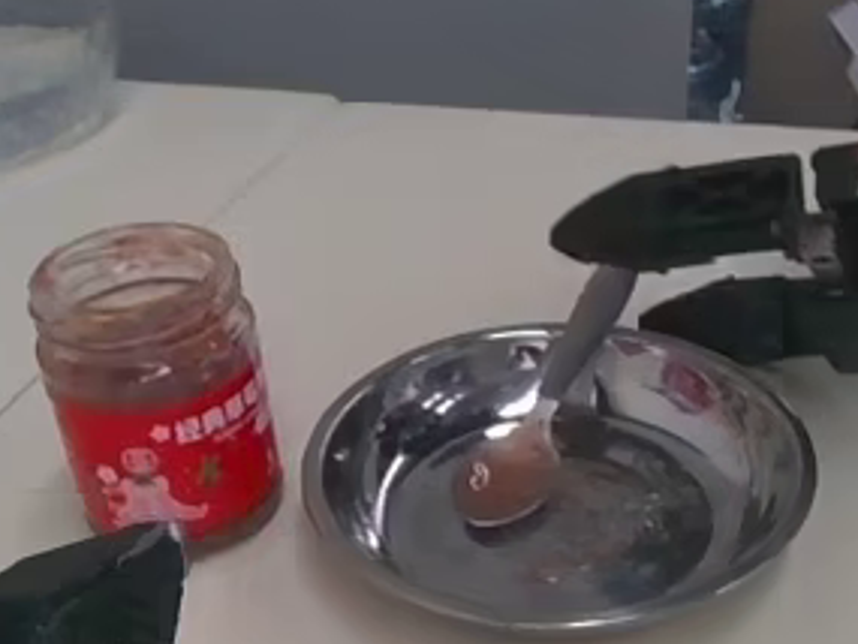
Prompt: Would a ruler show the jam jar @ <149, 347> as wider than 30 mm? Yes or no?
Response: yes

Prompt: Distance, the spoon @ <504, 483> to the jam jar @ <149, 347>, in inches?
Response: about 4.1 in

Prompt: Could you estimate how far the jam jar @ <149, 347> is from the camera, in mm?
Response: about 295 mm

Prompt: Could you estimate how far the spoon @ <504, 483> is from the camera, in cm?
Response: about 34.0 cm

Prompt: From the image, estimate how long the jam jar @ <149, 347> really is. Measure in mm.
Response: about 85 mm

